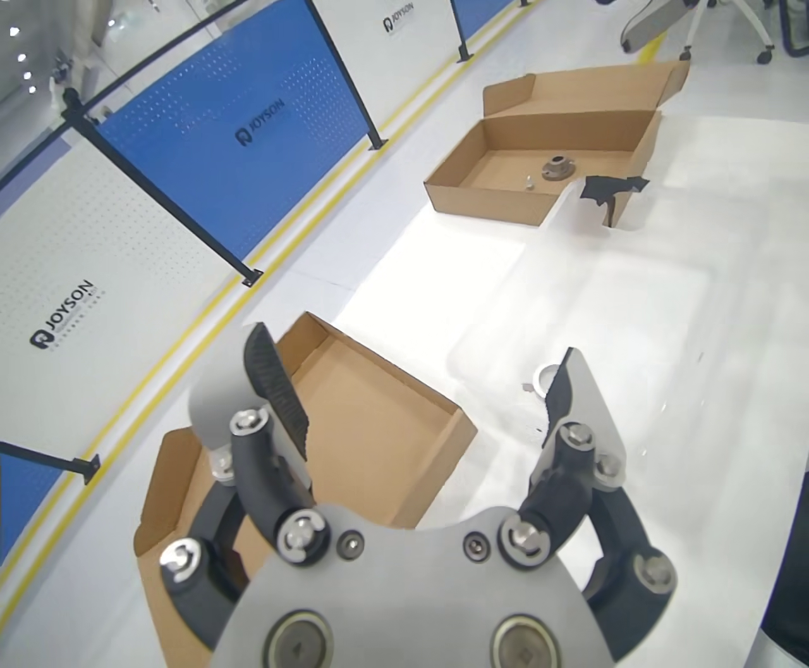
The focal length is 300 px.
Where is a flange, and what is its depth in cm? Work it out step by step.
Pixel: (556, 168)
Opposite edges: (541, 168), (575, 168)
Span in the image = 575 - 541 = 34 px
Physical span ≈ 5.4 cm
Distance = focal length · physical span / span in the image = 300 · 5.4 / 34 = 47.6 cm
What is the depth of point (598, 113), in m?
0.47
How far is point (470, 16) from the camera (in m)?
2.44
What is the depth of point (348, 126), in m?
2.09
